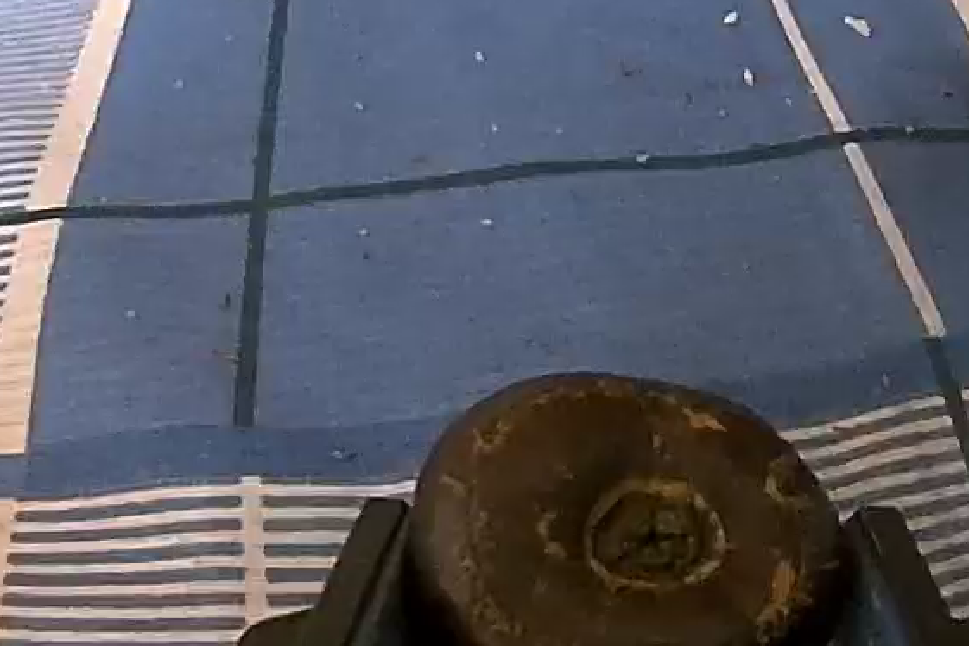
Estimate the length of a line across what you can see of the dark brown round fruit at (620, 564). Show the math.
True size: about 4.3 cm
Endpoints: (416, 599), (837, 529)
Apparent size = sqrt((837 - 416)^2 + (599 - 529)^2) = 427 px
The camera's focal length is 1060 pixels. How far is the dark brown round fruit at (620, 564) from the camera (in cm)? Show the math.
Depth = focal length * true size / apparent size = 1060 * 4.3 / 427 = 10.7 cm
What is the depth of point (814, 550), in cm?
10.3
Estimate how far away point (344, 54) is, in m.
0.19
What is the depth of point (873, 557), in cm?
10.2
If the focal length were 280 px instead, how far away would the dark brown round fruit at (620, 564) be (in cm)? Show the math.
Depth = focal length * true size / apparent size = 280 * 4.3 / 427 = 2.8 cm
